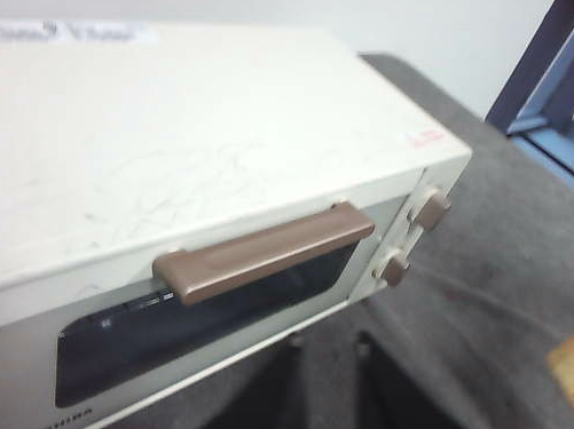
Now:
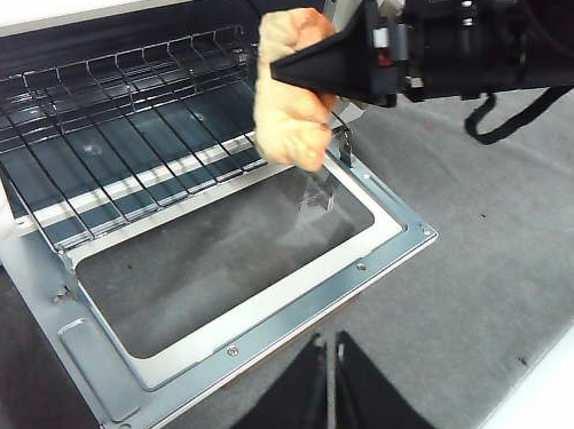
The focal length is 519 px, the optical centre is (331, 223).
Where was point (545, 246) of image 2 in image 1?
out of view
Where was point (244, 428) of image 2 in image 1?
on the gripper
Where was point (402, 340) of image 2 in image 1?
out of view
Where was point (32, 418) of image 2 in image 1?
out of view
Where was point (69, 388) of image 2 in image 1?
out of view
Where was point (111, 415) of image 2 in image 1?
out of view
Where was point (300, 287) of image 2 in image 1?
out of view
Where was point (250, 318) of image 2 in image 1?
out of view
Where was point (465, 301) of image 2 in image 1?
out of view
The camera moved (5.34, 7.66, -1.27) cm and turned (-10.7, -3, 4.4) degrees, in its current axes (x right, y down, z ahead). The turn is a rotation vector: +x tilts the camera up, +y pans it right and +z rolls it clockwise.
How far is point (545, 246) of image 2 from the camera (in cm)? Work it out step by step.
Match in image 1: out of view, so can't triangulate
Depth ≈ 53.6 cm
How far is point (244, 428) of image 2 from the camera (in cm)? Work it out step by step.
Match in image 1: it moves with the camera, so can't triangulate
Depth ≈ 7.9 cm
